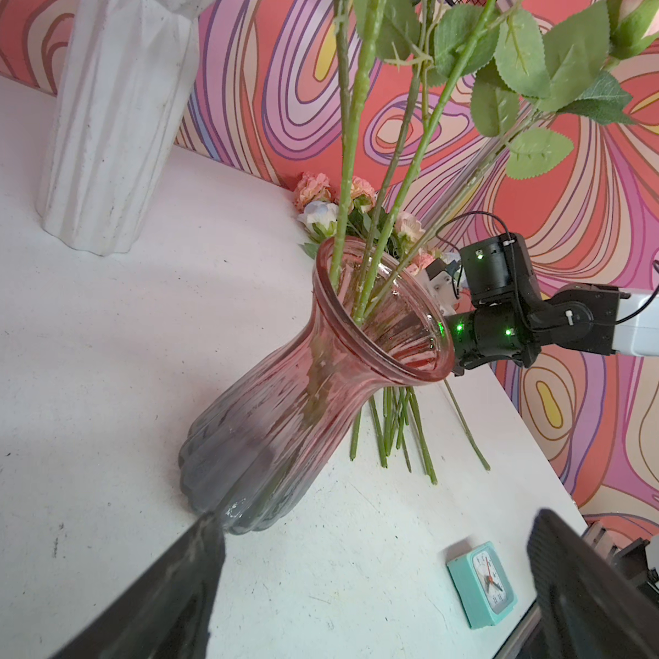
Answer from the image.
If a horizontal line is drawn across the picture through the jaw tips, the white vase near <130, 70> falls above it.
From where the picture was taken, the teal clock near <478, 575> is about 0.390 metres away.
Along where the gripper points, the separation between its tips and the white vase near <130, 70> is 0.251 metres.
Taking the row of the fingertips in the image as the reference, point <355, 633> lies below it.
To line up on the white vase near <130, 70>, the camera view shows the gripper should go up.
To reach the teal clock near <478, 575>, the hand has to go right.
